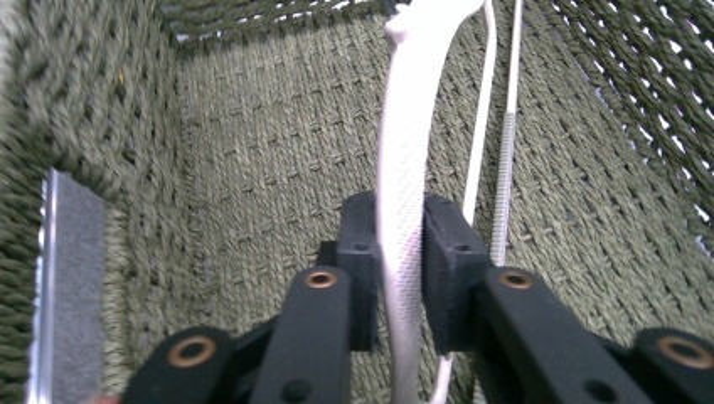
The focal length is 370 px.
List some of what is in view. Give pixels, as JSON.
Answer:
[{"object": "cream hanger", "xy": [404, 194]}]

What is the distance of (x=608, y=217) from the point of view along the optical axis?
190 millimetres

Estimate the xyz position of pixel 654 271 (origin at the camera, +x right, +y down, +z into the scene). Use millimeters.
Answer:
(146, 34, 179)

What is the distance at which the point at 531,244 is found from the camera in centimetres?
18.6

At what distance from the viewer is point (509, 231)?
18.9 cm

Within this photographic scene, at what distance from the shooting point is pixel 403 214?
84mm

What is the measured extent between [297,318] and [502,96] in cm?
20.7

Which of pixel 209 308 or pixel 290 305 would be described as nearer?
pixel 290 305

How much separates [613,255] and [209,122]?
0.23 meters

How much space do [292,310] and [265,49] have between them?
221 millimetres

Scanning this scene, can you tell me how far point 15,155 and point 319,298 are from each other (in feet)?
0.26

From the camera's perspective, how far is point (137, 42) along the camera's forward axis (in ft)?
0.57

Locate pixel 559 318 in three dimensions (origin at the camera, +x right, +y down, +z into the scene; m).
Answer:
(0.034, 0.020, 0.061)

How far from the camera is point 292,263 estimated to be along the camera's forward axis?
185mm

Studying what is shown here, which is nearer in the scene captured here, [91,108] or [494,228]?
[91,108]

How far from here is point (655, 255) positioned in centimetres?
18.3

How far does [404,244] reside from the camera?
3.37 inches
